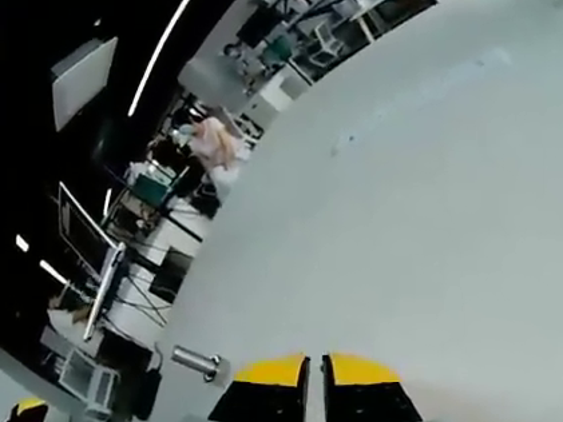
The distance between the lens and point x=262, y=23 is 339.4 centimeters.
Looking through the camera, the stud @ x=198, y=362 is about 26.7 centimeters away.
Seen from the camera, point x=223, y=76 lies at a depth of 568.6 centimeters.
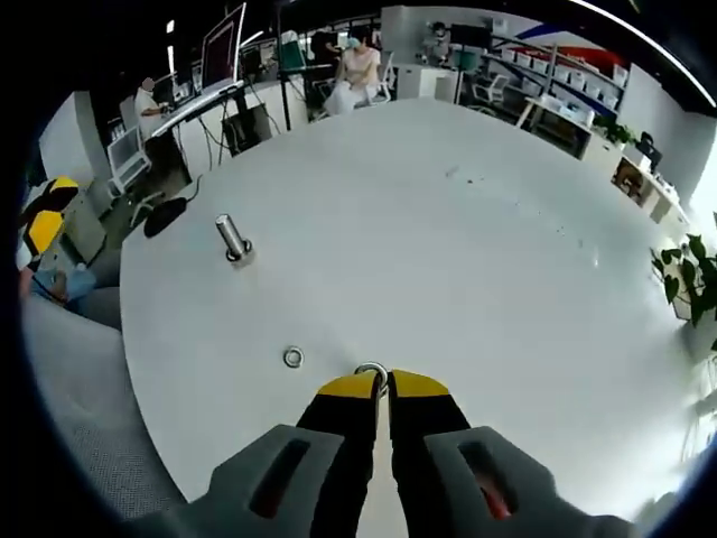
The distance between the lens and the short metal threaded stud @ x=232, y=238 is 22.1 centimeters.
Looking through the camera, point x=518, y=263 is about 25.7 centimeters away.
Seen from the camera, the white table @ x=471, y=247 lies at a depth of 27.2 centimeters.
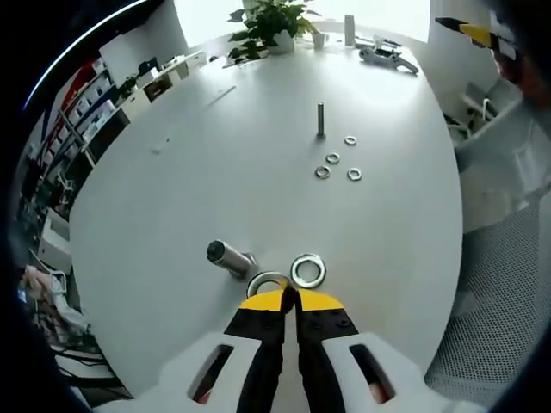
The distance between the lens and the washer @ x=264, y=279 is 13.0 centimeters.
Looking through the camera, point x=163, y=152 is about 31.6 centimeters away.
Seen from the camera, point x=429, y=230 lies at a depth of 17.3 centimeters.
